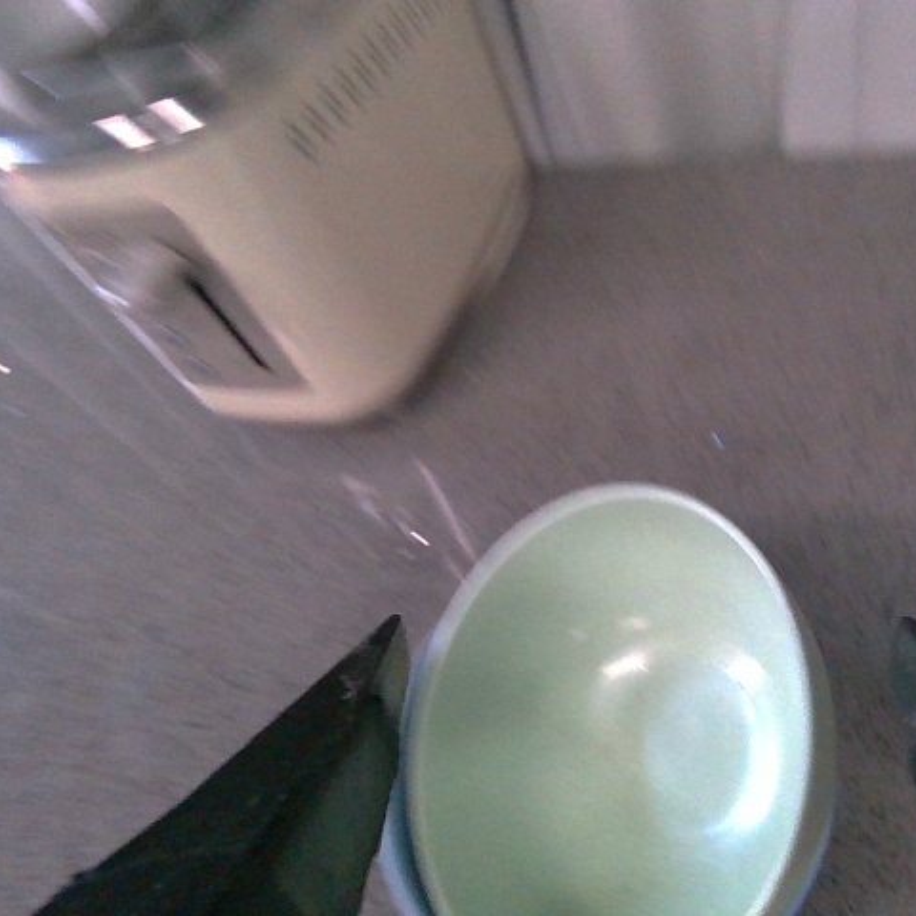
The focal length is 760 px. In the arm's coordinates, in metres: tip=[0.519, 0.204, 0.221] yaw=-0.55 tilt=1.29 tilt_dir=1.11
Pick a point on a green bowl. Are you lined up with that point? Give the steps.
Green bowl: at (621, 733)
Going straight down, the gripper lands: below the image
Gap right in the image ≈ -0.035 m
Gap up in the image ≈ 0.054 m
Image right, in the arm's axes = (cos(yaw), sin(yaw)) = (cos(-0.55), sin(-0.55)) = (0.853, -0.523)
Image up, in the arm's axes = (-sin(yaw), cos(yaw)) = (0.523, 0.853)
Move = gap right · image right + gap up · image up = -0.035 · (0.853, -0.523) + 0.054 · (0.523, 0.853) = (-0.002, 0.064) m
Goal = tip + move = (0.519, 0.204) + (-0.002, 0.064) = (0.517, 0.268) m
Length of the move = √((-0.002)² + 0.064²) = 0.064 m
Lined up (within 0.02 m)? 0.064 ≥ 0.02, so no
